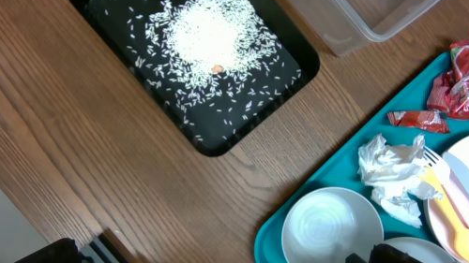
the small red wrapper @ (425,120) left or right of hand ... right
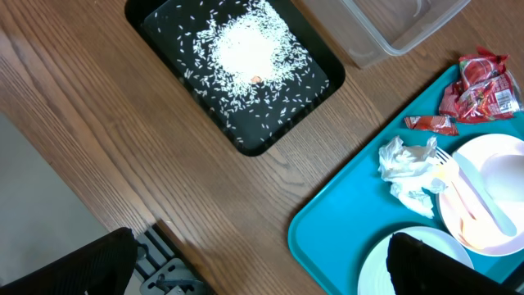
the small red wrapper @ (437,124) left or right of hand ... right
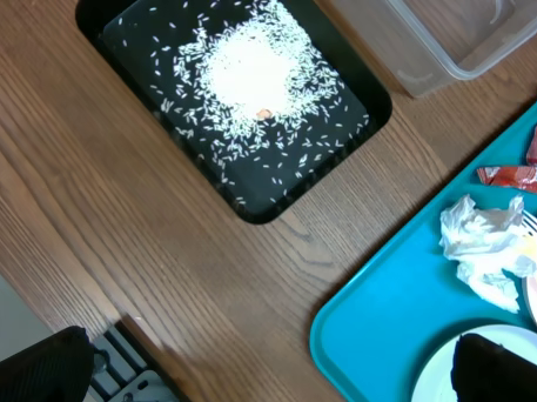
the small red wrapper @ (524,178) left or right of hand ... right
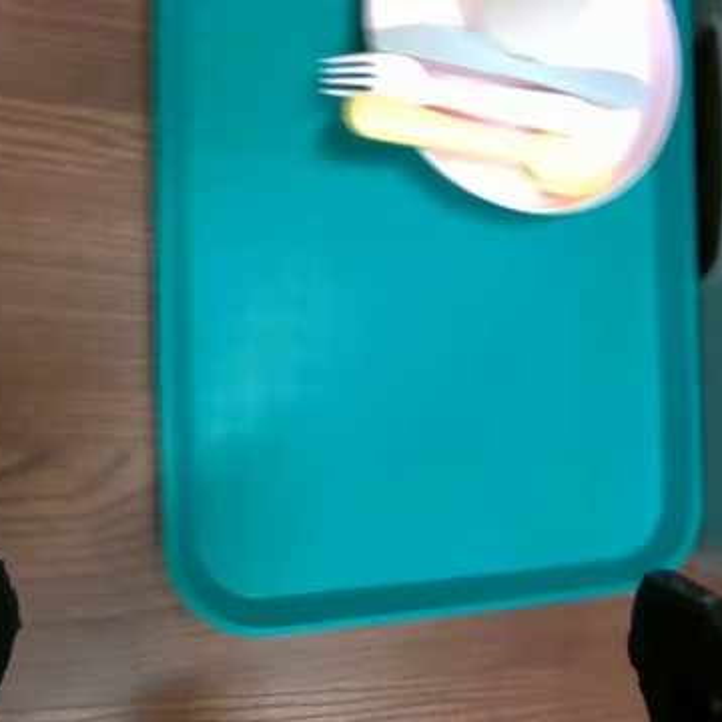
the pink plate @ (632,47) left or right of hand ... right
